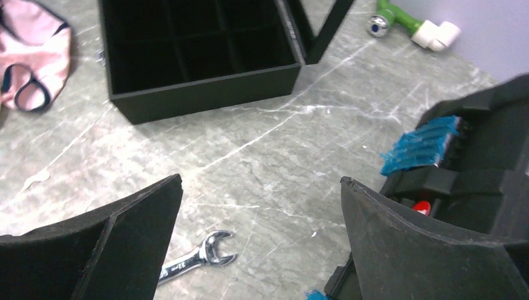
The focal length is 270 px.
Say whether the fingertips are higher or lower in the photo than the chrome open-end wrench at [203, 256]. higher
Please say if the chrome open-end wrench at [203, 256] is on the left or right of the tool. left
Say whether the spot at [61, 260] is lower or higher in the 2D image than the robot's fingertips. lower
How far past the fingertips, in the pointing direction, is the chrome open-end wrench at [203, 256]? 33 mm
